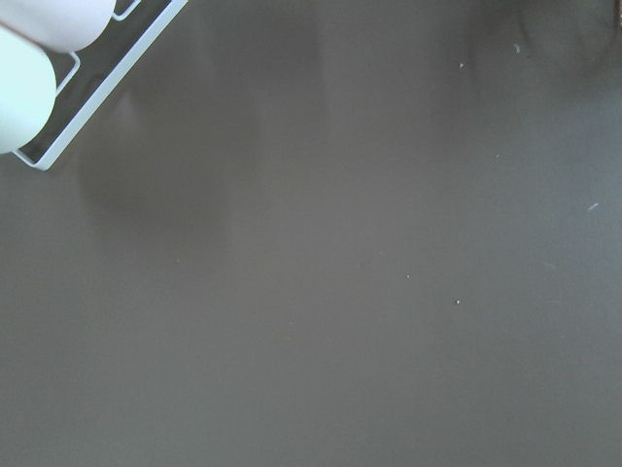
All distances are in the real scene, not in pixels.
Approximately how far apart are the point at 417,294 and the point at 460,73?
175 millimetres

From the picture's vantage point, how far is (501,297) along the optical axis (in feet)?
1.118

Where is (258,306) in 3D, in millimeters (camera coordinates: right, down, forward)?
(-40, 53, 341)

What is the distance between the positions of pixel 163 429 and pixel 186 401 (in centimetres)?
2.6

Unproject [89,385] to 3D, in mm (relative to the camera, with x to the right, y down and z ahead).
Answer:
(-166, 112, 338)

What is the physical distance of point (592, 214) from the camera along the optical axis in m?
0.345

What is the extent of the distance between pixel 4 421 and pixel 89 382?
0.231 ft

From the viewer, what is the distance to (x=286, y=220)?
346 millimetres

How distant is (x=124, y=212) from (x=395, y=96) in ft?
0.746

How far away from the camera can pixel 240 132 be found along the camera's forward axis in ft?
1.154

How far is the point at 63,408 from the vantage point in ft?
1.104

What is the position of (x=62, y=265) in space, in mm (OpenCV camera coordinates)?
(-190, 22, 345)

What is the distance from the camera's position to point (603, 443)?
0.332m

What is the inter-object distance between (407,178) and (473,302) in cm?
10.6

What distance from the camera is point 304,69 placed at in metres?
0.355

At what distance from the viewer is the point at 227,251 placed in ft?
1.131

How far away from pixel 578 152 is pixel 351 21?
0.204 meters

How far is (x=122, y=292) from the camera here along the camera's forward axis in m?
0.343
